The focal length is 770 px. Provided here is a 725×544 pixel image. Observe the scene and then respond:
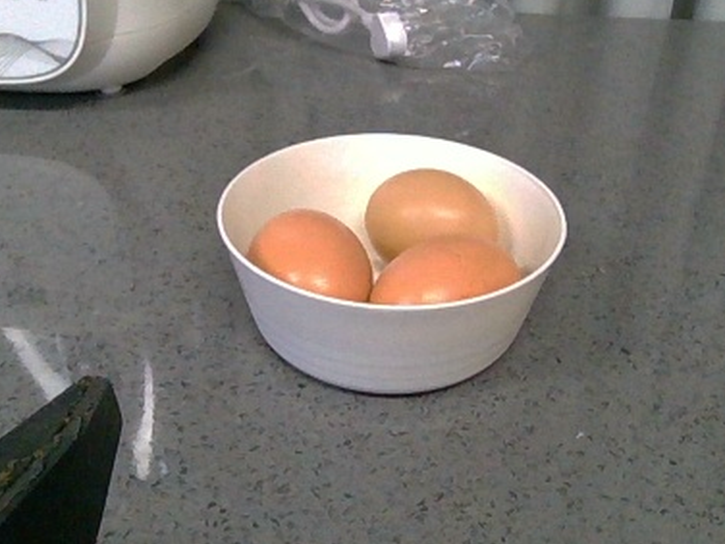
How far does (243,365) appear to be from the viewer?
0.269m

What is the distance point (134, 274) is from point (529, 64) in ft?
1.187

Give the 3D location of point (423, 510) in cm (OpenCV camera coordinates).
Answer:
(1.7, 6.7, 21.9)

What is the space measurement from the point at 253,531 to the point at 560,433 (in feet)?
0.327

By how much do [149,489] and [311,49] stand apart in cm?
42.5

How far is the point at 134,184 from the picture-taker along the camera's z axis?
38.2 centimetres

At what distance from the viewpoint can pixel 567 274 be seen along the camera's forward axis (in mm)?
321

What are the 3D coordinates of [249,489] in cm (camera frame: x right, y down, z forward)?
(-3.2, 6.2, 22.4)

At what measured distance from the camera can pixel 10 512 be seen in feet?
0.245

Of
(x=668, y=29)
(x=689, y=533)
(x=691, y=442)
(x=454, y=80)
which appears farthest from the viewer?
(x=668, y=29)

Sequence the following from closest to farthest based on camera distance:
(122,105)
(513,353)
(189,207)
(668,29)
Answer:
(513,353), (189,207), (122,105), (668,29)

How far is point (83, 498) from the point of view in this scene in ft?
0.296

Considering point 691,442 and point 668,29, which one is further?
point 668,29

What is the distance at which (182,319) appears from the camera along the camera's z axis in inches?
11.40

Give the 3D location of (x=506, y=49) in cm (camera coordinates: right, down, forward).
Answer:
(10.2, -15.9, 54.0)

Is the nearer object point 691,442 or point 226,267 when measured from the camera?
point 691,442

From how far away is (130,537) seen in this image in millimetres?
209

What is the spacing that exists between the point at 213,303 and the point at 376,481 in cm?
10.6

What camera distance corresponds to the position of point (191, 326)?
0.939 feet

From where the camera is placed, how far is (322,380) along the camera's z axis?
0.258 meters

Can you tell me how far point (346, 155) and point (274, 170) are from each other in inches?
1.33

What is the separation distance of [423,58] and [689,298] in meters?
0.290

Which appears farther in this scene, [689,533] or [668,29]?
[668,29]
